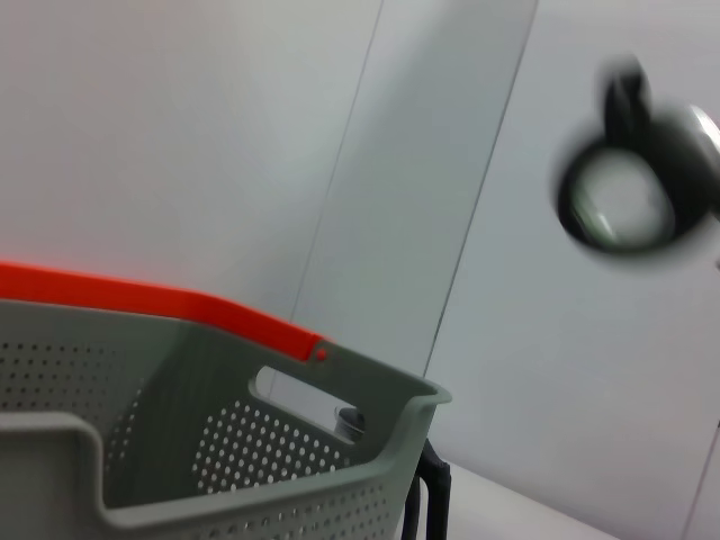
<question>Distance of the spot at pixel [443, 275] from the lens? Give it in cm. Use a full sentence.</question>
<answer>Relative to the camera, the spot at pixel [443, 275] sits at a depth of 97.7 cm.</answer>
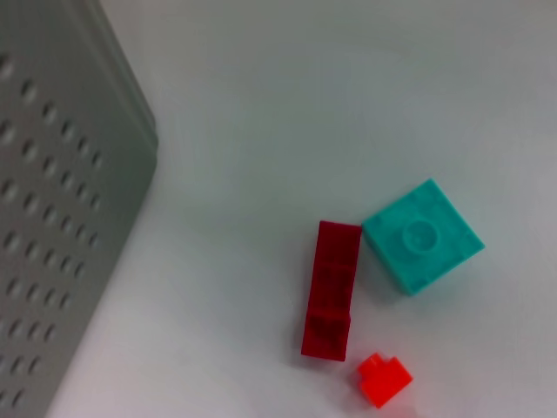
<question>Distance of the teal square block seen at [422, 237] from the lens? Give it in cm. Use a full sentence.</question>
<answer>Relative to the camera, the teal square block seen at [422, 237] sits at a depth of 19.5 cm.</answer>
